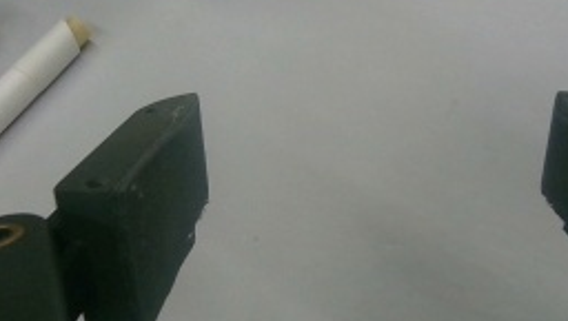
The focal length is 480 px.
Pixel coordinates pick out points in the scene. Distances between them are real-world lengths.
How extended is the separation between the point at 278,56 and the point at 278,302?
0.090 m

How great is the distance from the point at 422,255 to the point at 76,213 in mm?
102

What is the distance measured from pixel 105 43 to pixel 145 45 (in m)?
0.016

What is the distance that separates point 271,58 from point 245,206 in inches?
2.35

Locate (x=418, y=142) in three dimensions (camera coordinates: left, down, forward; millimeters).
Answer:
(-45, -6, 159)

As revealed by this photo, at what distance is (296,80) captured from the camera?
6.94 inches

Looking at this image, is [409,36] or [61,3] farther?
[61,3]

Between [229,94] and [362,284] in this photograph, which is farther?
[229,94]

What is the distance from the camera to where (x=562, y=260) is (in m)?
0.136

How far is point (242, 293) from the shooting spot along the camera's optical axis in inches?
5.68

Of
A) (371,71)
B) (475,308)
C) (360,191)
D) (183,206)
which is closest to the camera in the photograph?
(183,206)

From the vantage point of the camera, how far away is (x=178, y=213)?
3.47 inches

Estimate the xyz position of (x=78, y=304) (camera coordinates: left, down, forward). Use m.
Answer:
(0.029, 0.020, 0.074)

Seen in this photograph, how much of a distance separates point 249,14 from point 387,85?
0.212 ft

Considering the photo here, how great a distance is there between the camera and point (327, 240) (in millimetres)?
148

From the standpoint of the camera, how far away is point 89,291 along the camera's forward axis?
0.242ft

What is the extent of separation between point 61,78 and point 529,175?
171 mm

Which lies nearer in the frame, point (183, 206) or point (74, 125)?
point (183, 206)

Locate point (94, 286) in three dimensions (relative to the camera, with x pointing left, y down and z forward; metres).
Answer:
(0.027, 0.018, 0.074)

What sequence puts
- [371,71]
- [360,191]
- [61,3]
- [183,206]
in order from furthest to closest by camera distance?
[61,3]
[371,71]
[360,191]
[183,206]

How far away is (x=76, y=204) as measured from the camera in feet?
0.231

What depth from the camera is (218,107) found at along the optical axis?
0.573ft

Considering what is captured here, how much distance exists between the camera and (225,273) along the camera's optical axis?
0.148 m
